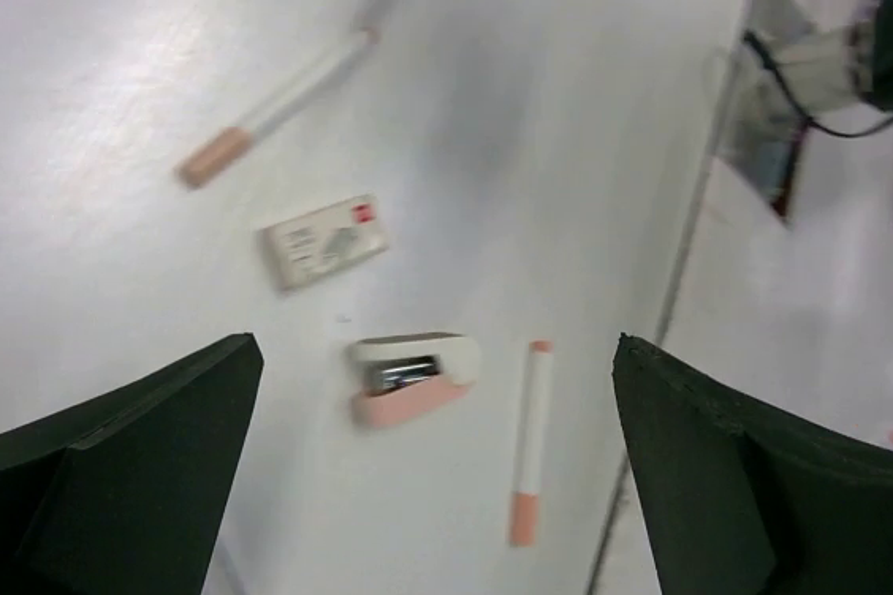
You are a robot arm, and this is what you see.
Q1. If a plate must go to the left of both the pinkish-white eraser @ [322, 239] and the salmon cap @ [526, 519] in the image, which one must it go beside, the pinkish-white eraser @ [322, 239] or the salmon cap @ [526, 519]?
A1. the pinkish-white eraser

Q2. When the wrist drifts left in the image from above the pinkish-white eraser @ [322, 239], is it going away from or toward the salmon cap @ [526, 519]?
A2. away from

